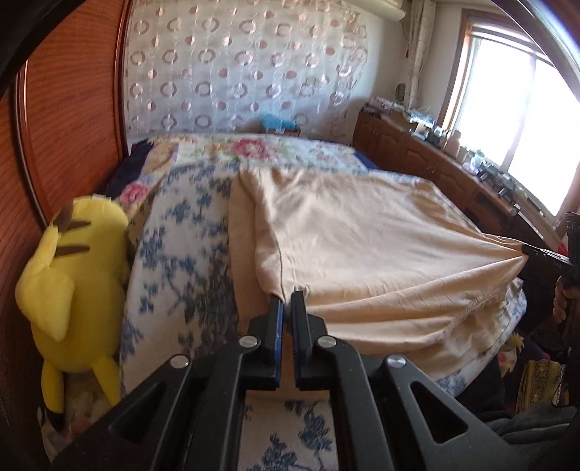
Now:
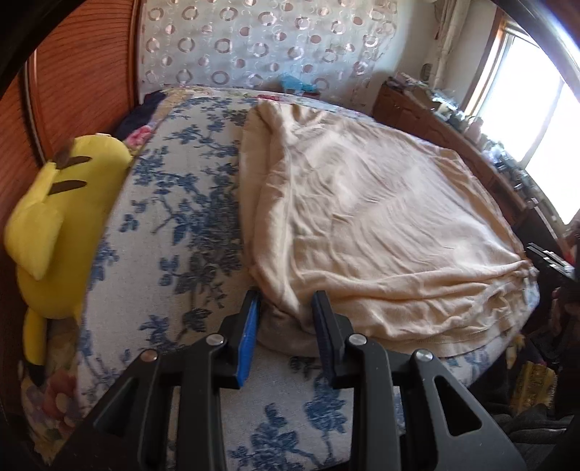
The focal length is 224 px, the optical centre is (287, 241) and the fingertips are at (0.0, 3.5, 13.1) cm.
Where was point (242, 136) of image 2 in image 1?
[229, 211]
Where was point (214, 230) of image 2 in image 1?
[216, 308]
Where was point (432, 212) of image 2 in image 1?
[410, 251]
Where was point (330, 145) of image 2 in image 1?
[308, 211]
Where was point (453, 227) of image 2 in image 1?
[431, 260]
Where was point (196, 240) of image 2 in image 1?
[203, 318]
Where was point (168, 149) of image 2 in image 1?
[166, 229]
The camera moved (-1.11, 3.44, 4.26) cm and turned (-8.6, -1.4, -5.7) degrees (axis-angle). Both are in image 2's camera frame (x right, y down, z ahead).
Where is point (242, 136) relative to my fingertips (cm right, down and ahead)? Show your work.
In image 1: (229, 211)
Lens distortion: too large to triangulate
Depth ≈ 24.8 cm
Right of the camera ≈ -5.5 cm
Down from the camera ≈ -12.7 cm
Offset = (right, down, depth) − fingertips = (-5.5, -12.7, 24.8) − (0.0, 3.5, 13.1) = (-5.5, -16.2, 11.7) cm
Is that point where the fingertips would close? no
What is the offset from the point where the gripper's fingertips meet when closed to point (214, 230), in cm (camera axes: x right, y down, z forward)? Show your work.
In image 1: (216, 308)
Lens distortion: too large to triangulate
Depth ≈ 15.7 cm
Right of the camera ≈ -5.3 cm
Down from the camera ≈ -0.8 cm
Offset = (right, down, depth) − fingertips = (-5.3, -0.8, 15.7) − (0.0, 3.5, 13.1) = (-5.3, -4.3, 2.6) cm
Is that point where the fingertips would close? no
